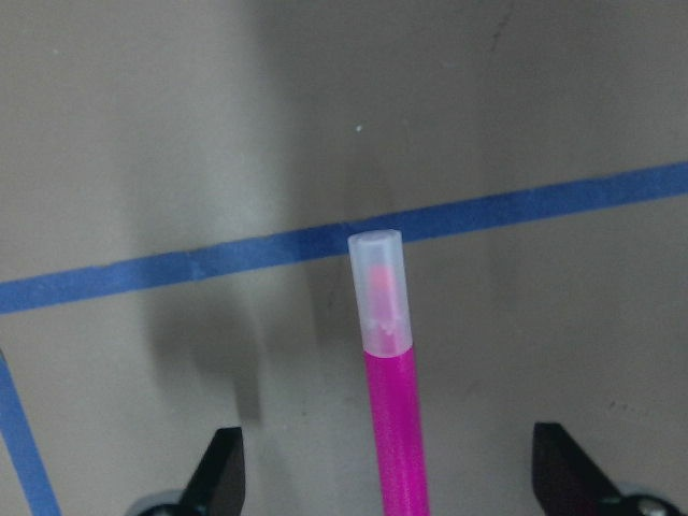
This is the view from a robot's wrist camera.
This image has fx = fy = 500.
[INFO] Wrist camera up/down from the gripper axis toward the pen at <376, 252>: Up
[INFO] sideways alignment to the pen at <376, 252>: 0.004 m to the left
